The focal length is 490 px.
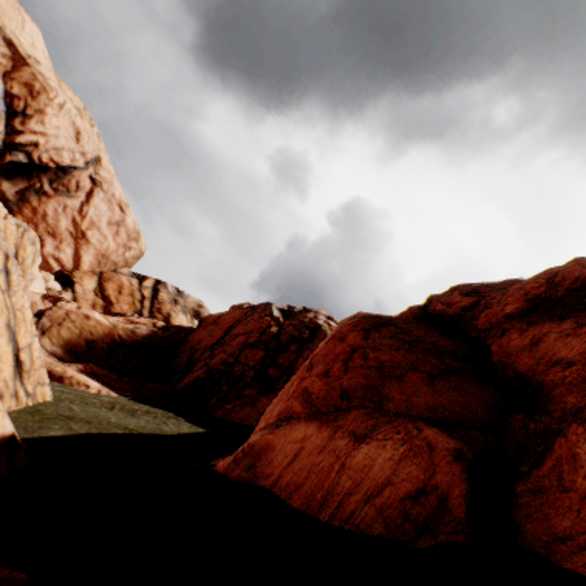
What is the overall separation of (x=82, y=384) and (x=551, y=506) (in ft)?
72.2

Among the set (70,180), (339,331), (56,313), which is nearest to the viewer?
(339,331)

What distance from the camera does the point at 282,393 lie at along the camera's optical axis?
52.2 feet

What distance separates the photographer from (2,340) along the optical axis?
17.0 meters

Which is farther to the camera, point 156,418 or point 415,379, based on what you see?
point 156,418

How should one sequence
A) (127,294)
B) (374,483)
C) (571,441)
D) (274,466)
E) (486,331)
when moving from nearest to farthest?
1. (571,441)
2. (374,483)
3. (274,466)
4. (486,331)
5. (127,294)

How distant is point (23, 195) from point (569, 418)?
187ft

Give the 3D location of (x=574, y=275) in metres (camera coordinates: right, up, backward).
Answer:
(6.55, 0.44, -12.49)

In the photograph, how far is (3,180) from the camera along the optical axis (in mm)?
51020

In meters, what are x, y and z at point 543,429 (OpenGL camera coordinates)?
(5.08, -2.78, -10.97)

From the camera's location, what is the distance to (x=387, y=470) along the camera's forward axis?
35.7 feet

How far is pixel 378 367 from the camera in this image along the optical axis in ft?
43.8

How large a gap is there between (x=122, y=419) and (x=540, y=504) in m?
15.8

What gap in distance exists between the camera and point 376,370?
13314 mm

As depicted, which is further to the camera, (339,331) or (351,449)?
(339,331)

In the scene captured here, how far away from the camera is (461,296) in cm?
1452

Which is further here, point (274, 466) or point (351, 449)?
point (274, 466)

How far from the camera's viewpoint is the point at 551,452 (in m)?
9.59

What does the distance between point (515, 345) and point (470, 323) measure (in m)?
1.72

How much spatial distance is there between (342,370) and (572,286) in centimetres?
586

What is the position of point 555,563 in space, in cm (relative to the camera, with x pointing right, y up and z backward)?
(412, -430, -860)

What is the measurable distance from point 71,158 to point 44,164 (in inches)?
137

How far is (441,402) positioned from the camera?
1266cm
